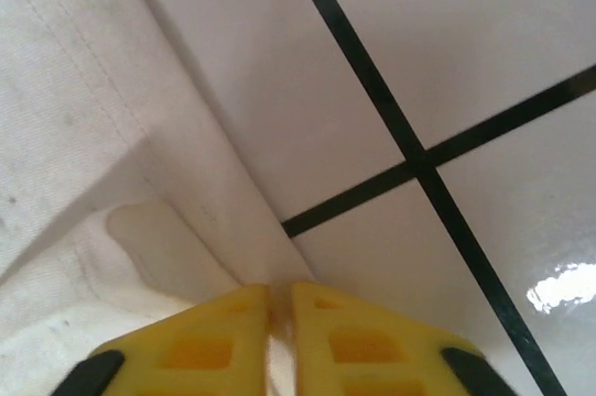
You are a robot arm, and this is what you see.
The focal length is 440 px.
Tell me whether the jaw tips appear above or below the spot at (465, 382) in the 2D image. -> above
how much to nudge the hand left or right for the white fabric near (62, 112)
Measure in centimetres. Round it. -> left 5 cm
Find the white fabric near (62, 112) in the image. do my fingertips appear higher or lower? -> lower
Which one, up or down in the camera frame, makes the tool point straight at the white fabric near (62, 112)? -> up
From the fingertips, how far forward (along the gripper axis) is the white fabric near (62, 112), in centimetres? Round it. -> approx. 3 cm
